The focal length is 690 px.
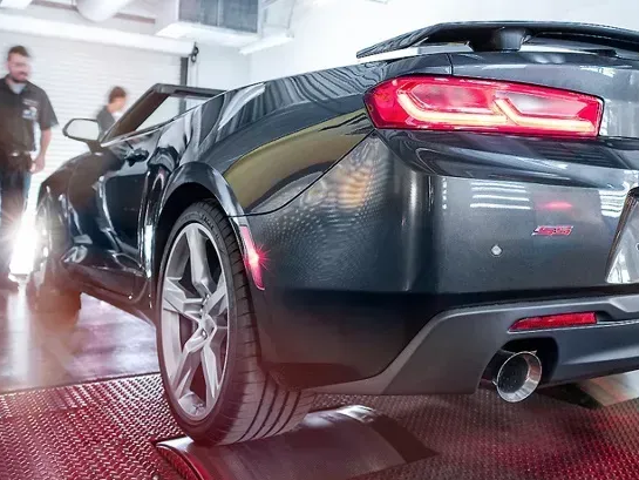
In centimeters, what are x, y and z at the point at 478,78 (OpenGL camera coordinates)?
(32, 33, -138)

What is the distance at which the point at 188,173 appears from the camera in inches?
78.0

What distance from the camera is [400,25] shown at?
7775 mm

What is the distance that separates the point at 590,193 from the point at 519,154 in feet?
0.56

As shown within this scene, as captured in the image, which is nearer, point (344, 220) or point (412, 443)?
point (344, 220)

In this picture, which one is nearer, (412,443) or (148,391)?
(412,443)

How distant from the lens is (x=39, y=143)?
557cm

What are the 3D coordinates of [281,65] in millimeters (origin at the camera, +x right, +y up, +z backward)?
(-596, 2796, -11015)

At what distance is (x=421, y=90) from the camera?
4.50ft

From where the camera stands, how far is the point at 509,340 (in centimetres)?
131

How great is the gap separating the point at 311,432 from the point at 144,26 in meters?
11.2

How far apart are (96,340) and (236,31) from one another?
721 cm

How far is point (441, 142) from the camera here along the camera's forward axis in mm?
1323

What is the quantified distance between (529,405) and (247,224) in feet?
4.53

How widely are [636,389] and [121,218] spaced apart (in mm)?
2121

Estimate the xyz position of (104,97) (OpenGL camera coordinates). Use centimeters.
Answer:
(-361, 239, -1175)

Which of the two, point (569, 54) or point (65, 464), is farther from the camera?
point (65, 464)

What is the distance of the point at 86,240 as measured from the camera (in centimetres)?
320

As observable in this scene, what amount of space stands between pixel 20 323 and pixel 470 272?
10.9ft

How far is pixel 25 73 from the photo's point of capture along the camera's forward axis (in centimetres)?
532

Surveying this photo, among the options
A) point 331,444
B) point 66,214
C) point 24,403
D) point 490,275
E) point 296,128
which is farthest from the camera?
point 66,214

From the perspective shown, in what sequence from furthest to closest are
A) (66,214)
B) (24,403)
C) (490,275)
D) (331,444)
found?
1. (66,214)
2. (24,403)
3. (331,444)
4. (490,275)

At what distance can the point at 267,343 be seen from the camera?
5.21 ft
